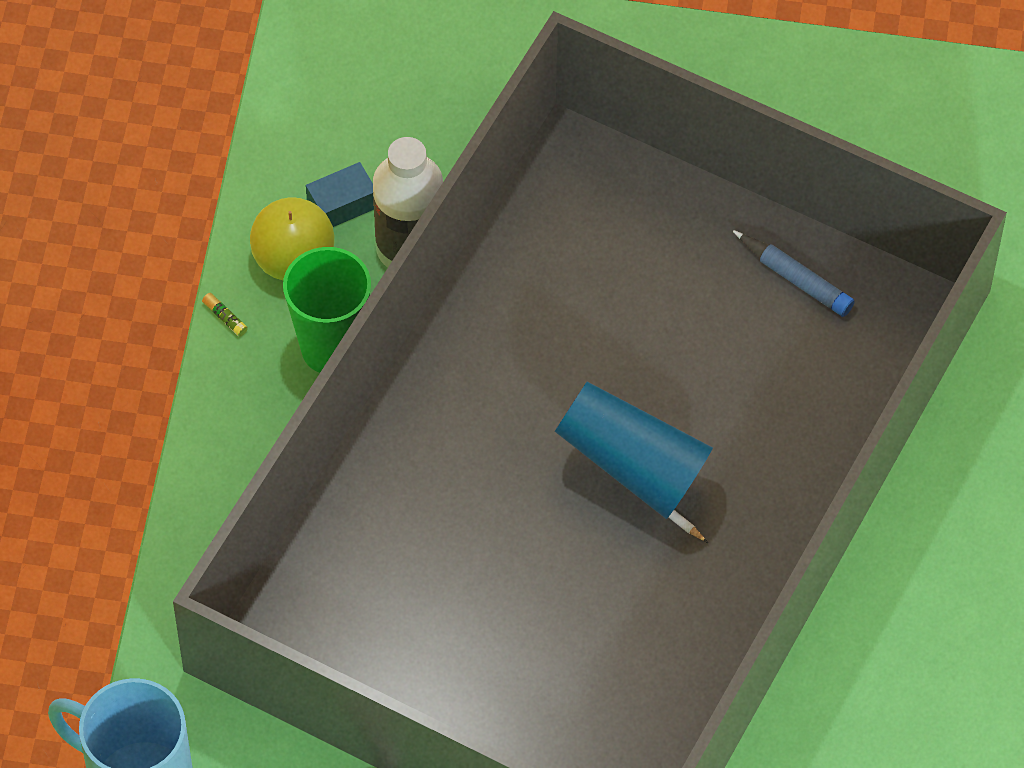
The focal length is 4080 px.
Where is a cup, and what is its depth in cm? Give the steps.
Location: (634, 447)
Edges: (570, 406), (690, 484)
Apparent size = sqrt((690 - 570)^2 + (484 - 406)^2) = 143 px
Real size ≈ 11.0 cm
Distance from the camera = focal length * real size / apparent size = 4080 * 11.0 / 143 = 313.8 cm
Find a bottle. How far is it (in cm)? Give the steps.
Location: (402, 194)
Edges: (373, 184), (421, 215)
Apparent size = sqrt((421 - 373)^2 + (215 - 184)^2) = 57 px
Real size ≈ 4.5 cm
Distance from the camera = focal length * real size / apparent size = 4080 * 4.5 / 57 = 322.1 cm
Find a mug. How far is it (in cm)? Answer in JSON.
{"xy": [127, 727], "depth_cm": 305.0}
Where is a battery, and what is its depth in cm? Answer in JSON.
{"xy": [225, 314], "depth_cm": 325.5}
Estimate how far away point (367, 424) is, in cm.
321.5
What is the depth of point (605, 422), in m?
3.124
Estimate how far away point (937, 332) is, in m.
3.123
